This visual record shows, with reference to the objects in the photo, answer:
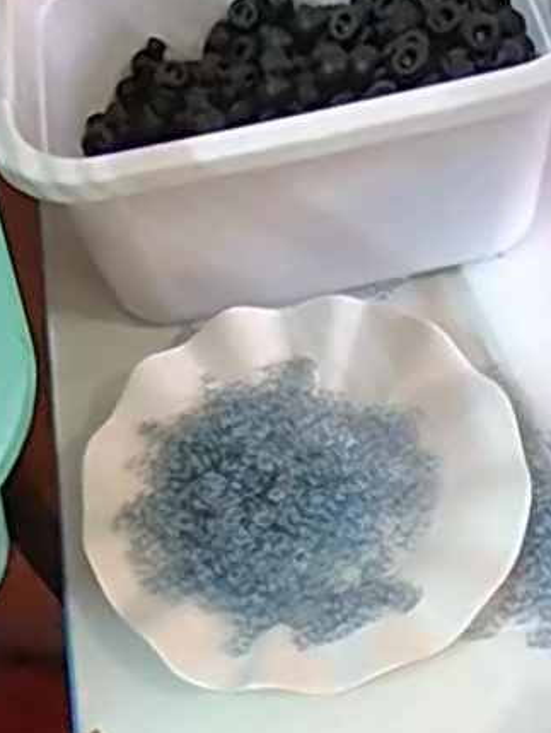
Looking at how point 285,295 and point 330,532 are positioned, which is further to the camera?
point 285,295

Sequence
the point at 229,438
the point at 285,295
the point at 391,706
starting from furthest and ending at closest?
the point at 285,295 → the point at 229,438 → the point at 391,706

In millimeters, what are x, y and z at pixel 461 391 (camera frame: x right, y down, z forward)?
(82, 11, 455)

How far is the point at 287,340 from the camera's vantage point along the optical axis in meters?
0.489

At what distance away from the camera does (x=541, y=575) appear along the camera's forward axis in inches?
16.26

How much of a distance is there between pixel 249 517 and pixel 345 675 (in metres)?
0.079

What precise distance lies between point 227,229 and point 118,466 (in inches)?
4.43

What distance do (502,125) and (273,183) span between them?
96 mm

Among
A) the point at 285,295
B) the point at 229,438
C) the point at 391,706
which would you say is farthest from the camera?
the point at 285,295

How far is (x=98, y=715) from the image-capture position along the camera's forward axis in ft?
1.325

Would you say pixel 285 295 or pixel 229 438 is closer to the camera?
pixel 229 438

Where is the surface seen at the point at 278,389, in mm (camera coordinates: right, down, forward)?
(2, 11, 475)

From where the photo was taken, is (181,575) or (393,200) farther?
(393,200)

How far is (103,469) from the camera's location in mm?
448

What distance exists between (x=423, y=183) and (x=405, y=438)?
0.112 meters

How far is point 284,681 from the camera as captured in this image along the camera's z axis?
380mm

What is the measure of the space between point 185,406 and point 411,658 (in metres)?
0.157

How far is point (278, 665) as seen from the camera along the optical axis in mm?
385

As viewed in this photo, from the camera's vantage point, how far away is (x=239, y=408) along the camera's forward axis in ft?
1.492

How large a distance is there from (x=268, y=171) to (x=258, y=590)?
0.553 feet

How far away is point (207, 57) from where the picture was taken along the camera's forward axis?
0.566 m

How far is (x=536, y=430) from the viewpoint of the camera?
456 mm

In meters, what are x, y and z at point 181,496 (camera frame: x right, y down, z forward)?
(-0.039, 0.055, 0.433)
